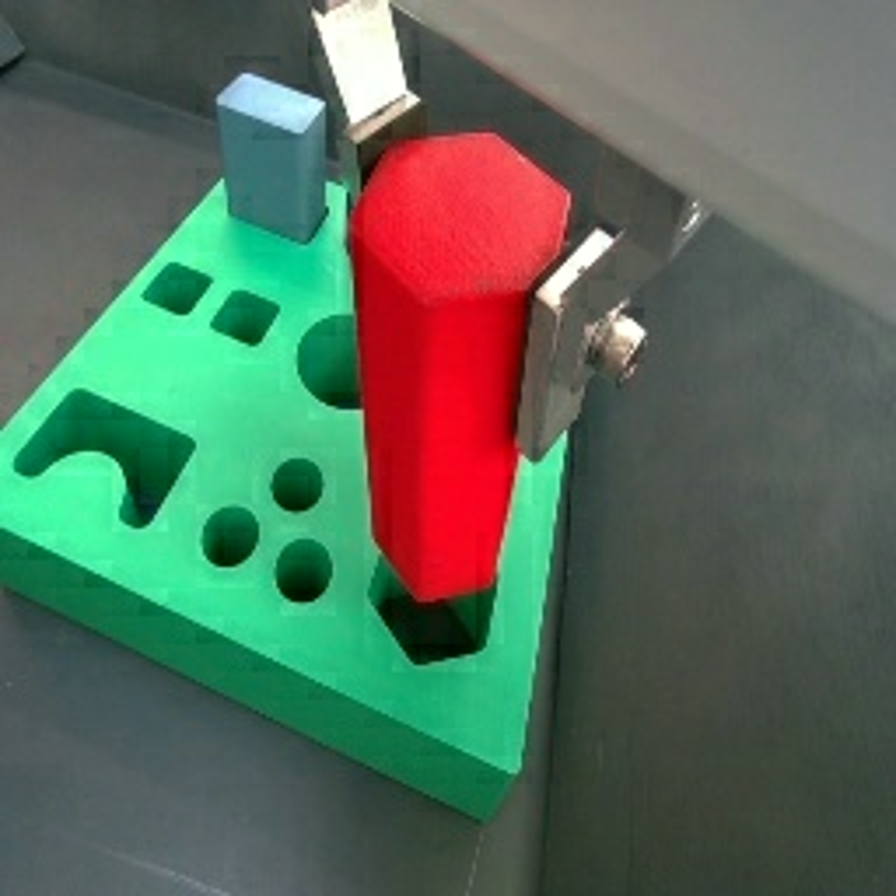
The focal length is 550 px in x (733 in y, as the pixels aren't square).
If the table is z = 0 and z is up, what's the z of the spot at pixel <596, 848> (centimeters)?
2.5 cm.
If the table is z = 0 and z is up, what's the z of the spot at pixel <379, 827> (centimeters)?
0.0 cm.
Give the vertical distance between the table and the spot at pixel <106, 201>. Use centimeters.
0.0 cm.
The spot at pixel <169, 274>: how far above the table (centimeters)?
4.5 cm.
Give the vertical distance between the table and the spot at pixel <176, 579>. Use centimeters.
5.0 cm.
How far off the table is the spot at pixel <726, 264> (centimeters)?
7.7 cm.
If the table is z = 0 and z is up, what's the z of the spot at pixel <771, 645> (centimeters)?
7.5 cm.
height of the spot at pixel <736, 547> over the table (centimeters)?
6.9 cm.
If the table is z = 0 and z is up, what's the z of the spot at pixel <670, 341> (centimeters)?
5.0 cm.
